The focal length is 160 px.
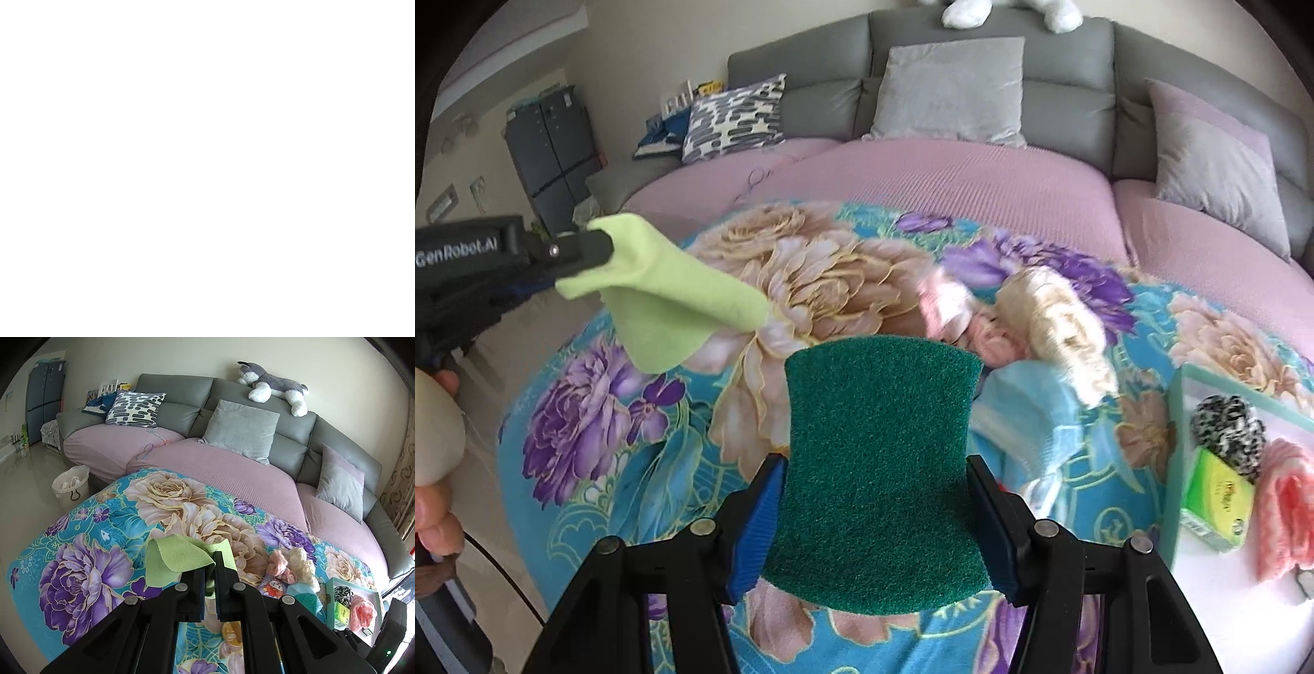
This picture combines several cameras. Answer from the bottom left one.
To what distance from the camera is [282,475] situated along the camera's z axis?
2.662 feet

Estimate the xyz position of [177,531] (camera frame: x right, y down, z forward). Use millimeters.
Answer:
(-61, 34, 327)

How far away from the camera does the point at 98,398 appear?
81.0 cm

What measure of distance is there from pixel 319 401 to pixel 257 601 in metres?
1.47

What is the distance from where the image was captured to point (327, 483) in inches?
27.28

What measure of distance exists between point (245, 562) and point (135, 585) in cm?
21.6

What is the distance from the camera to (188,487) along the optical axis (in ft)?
1.51

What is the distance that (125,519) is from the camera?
30.9 centimetres

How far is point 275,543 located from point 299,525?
0.21m

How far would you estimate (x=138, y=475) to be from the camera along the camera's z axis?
452 millimetres

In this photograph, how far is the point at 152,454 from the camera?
0.63m

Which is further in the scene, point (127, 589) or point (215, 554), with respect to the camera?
point (127, 589)

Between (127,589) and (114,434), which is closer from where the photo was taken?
(127,589)

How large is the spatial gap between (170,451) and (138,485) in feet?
1.07

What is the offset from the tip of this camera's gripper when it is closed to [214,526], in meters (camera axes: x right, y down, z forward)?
(0.019, -0.010, 0.239)

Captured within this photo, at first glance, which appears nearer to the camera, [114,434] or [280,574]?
[280,574]

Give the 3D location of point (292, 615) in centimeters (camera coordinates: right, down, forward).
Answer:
(3.8, 4.5, 5.3)

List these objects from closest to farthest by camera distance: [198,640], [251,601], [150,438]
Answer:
[251,601]
[198,640]
[150,438]

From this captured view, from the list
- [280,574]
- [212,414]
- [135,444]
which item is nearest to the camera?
[280,574]

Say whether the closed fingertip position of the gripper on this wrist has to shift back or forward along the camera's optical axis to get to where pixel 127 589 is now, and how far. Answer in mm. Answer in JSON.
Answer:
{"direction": "forward", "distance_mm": 86}

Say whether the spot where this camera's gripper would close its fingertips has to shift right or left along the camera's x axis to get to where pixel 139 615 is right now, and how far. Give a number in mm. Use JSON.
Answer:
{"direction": "left", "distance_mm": 31}

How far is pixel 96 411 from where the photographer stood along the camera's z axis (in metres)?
0.82

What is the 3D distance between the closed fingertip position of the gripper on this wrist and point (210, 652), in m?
0.17

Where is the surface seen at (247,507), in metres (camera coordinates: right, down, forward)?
(0.121, -0.024, 0.465)

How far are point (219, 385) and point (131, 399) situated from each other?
652mm

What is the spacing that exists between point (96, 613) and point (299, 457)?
3.837 ft

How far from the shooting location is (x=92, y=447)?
0.66 meters
